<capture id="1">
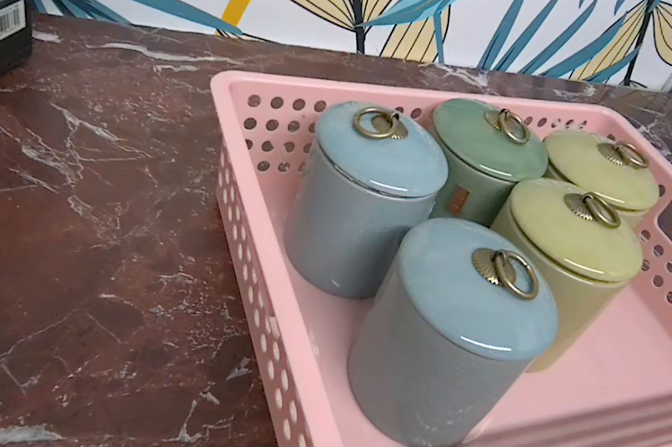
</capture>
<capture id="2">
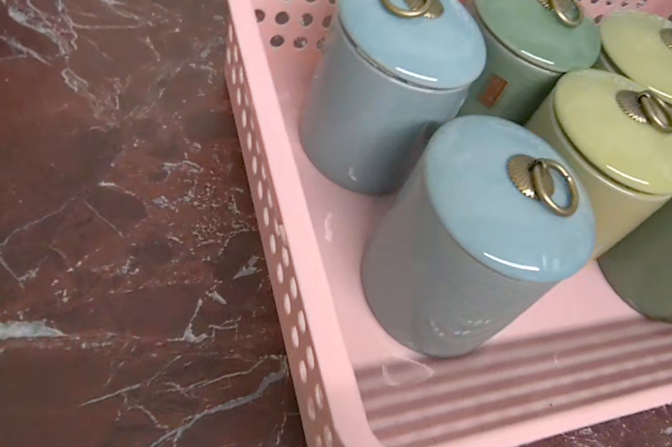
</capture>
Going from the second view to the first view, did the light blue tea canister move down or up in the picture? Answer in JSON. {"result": "down"}
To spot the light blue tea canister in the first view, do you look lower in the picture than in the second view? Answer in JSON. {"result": "yes"}
